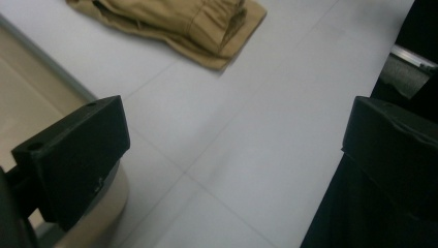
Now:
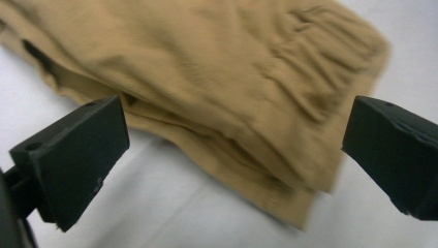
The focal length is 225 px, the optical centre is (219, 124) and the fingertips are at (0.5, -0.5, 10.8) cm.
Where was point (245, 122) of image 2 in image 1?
[191, 20]
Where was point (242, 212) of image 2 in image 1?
[194, 68]
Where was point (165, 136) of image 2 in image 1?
[159, 38]
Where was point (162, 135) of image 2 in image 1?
[157, 36]
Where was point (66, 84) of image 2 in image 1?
[112, 20]
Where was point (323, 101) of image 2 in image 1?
[224, 19]
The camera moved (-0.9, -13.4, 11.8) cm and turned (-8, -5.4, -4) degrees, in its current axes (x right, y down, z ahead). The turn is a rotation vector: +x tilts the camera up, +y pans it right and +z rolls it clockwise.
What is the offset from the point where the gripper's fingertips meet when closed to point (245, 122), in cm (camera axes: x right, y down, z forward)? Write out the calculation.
Match in image 1: (191, 20)
Lens distortion: small
Corrected for the turn = (191, 20) rotated by (8, 5.4, 4) degrees = (220, -21)
Disparity in y = -21 - 122 = -143 px
Pixels from centre = -21 - 124 = -145 px
Depth = (focal length · move down - pixels from centre · move ahead) / disparity = (225 · (-13.4) - (-145) · 11.8) / (-143) = (-3015 - (-1711)) / (-143) = -1304 / (-143) = 9.1 cm
Right of the camera = (x - centre x) · depth / focal length = (245 - 219) · 9.1 / 225 = 1.1 cm
Down from the camera = (y - centre y) · depth / focal length = (122 - 124) · 9.1 / 225 = -0.1 cm
Offset = (right, down, depth) - fingertips = (1.1, -0.1, 9.1) - (0.5, -0.5, 10.8) = (0.6, 0.4, -1.7) cm
Would closing now pinch that exact spot? yes
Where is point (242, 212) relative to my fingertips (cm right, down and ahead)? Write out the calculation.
Match in image 1: (194, 68)
Lens distortion: small
Corrected for the turn = (194, 68) rotated by (8, 5.4, 4) degrees = (220, 33)
Disparity in y = 33 - 212 = -179 px
Pixels from centre = 33 - 124 = -91 px
Depth = (focal length · move down - pixels from centre · move ahead) / disparity = (225 · (-13.4) - (-91) · 11.8) / (-179) = (-3015 - (-1073.8)) / (-179) = -1941.2 / (-179) = 10.8 cm
Right of the camera = (x - centre x) · depth / focal length = (242 - 219) · 10.8 / 225 = 1.1 cm
Down from the camera = (y - centre y) · depth / focal length = (212 - 124) · 10.8 / 225 = 4.2 cm
Offset = (right, down, depth) - fingertips = (1.1, 4.2, 10.8) - (0.5, -0.5, 10.8) = (0.6, 4.7, 0.0) cm
Would closing now pinch that exact spot? no
